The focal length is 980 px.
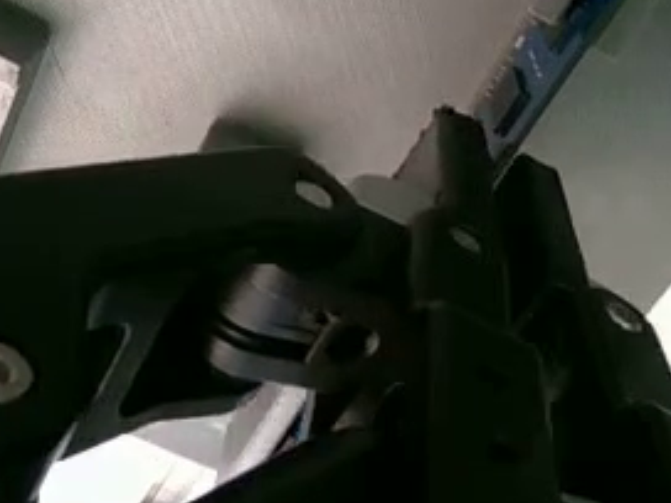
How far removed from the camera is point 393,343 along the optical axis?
109 mm

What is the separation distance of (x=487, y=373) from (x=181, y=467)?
144mm

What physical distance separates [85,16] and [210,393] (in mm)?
80

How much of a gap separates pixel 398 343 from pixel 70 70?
0.091 m

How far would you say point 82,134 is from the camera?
17.6cm

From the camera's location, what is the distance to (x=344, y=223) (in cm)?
11.6

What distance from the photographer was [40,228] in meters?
0.093

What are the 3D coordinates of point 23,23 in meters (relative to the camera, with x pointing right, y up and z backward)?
(-0.051, 0.038, -0.166)

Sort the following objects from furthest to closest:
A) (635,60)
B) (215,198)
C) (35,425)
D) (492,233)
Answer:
(635,60), (492,233), (215,198), (35,425)

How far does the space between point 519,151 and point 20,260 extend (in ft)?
0.341

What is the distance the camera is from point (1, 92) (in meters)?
0.162

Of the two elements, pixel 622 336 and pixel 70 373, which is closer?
pixel 70 373

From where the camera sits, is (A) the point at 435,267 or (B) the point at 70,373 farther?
(A) the point at 435,267

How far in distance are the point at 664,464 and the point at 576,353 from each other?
0.086 ft

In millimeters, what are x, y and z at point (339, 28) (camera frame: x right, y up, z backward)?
(1, 37, -163)

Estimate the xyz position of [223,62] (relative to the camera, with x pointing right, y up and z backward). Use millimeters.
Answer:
(-19, 32, -167)

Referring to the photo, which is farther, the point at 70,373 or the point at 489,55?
the point at 489,55

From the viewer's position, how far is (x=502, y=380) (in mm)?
95

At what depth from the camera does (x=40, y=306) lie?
0.279 feet

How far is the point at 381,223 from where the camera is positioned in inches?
4.90

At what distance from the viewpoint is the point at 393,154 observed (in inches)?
6.84

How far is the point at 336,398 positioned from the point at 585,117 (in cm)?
8.1

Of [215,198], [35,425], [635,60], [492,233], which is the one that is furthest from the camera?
[635,60]
